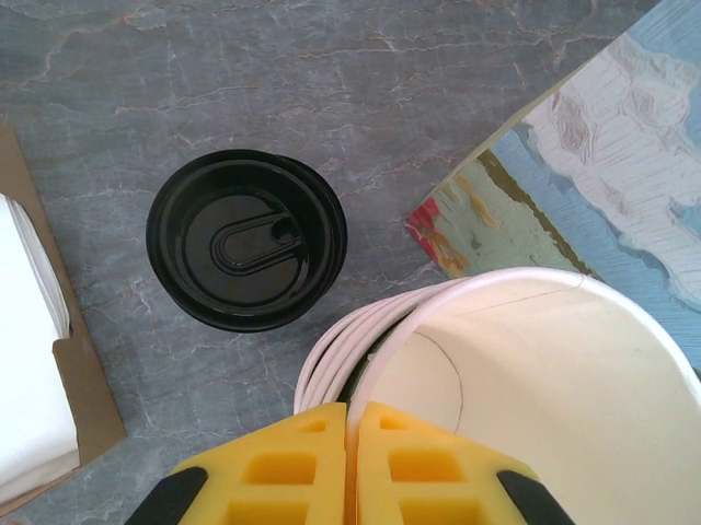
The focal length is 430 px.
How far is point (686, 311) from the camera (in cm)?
14.3
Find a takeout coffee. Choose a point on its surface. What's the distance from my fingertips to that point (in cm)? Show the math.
Where the fingertips would meet: at (350, 422), depth ≈ 9.4 cm
Takeout coffee: at (246, 238), depth ≈ 22.1 cm
Forward = object depth − fingertip depth = 22.1 − 9.4 = 12.7 cm
Right of the fingertips ≈ -5.2 cm
Down from the fingertips ≈ -4.7 cm
Total distance = √(forward² + right² + down²) = √(12.7² + (-5.2)² + (-4.7)²) = 14.5 cm
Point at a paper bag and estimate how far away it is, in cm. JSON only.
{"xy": [570, 186], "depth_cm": 15.2}
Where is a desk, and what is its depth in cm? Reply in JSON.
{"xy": [329, 66], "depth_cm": 30.6}
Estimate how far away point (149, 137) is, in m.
0.278
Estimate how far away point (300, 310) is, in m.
0.209
